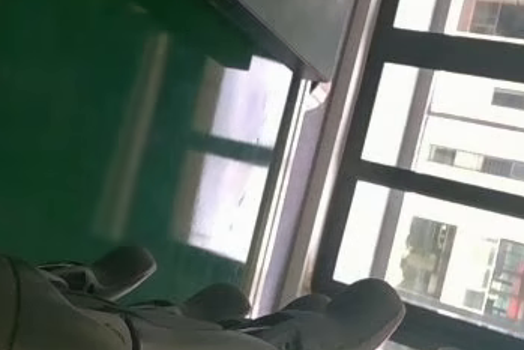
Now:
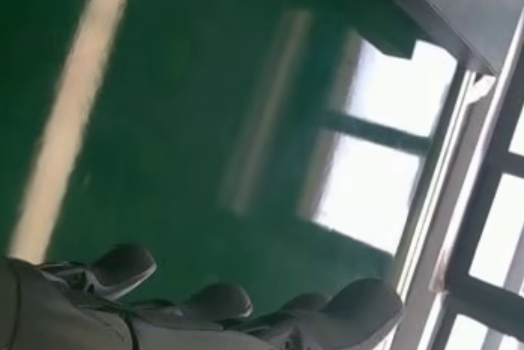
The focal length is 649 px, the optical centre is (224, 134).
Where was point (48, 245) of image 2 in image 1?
out of view
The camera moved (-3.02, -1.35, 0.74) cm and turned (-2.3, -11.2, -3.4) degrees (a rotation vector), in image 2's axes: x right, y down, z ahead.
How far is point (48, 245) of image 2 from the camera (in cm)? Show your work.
In image 1: out of view, so can't triangulate
Depth by eye ~ 36.6 cm
